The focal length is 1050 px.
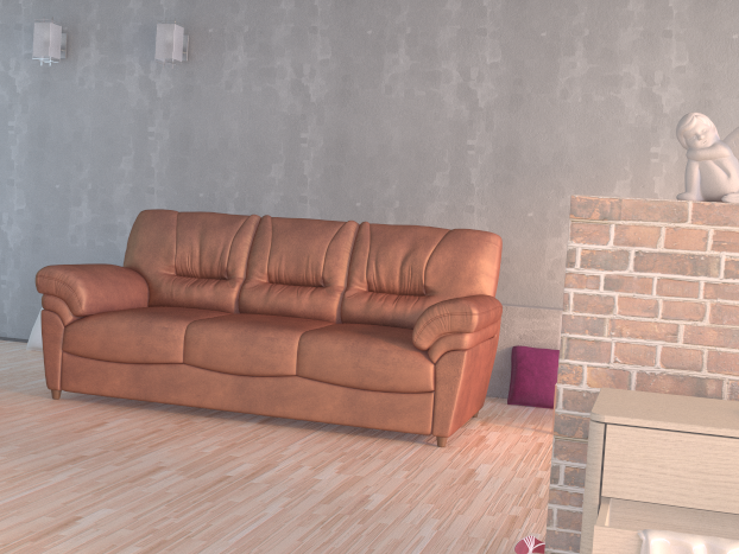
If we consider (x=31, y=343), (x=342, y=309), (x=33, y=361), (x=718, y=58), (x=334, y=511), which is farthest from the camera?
(x=31, y=343)

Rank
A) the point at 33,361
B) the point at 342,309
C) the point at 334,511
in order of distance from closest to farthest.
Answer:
the point at 334,511 → the point at 342,309 → the point at 33,361

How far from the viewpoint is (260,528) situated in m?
3.23

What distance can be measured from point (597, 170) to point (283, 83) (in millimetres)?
2001

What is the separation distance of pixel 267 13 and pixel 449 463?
345 cm

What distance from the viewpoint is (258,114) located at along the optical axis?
21.7ft

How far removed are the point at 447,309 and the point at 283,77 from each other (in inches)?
102

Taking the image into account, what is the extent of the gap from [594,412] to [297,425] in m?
2.93

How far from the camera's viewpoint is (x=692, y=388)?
2459mm

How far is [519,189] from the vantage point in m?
6.19

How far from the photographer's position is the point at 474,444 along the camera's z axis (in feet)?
15.5

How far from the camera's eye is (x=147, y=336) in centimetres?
493

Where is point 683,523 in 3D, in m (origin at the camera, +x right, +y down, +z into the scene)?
(0.64, 0.51, 2.17)

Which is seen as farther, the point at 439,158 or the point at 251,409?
the point at 439,158

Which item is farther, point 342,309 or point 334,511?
point 342,309

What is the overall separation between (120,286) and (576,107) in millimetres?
2767

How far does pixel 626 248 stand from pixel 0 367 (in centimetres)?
448

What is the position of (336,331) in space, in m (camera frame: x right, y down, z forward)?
(-0.15, 0.25, 4.80)

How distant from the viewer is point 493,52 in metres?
6.21

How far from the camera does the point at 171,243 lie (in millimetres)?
5671

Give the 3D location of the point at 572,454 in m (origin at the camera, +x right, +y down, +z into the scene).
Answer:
(0.49, 0.43, 2.54)

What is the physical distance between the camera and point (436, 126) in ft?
20.7

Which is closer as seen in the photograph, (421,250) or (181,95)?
(421,250)
